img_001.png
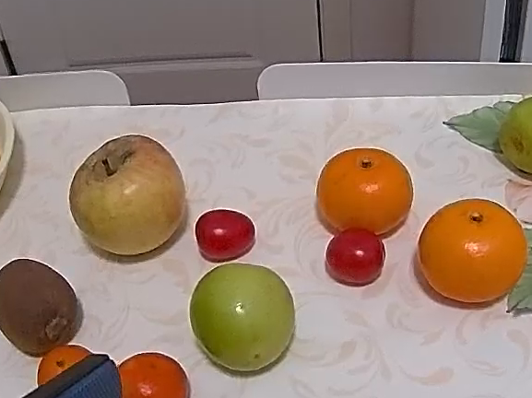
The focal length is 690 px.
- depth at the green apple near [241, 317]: 34cm.
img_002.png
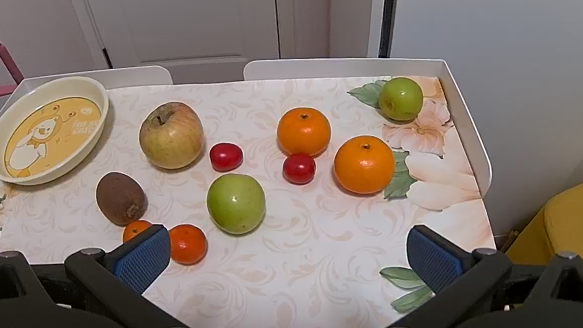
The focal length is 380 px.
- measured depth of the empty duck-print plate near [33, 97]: 49cm.
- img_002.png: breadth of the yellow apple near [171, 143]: 7cm.
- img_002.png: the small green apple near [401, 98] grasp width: 6cm.
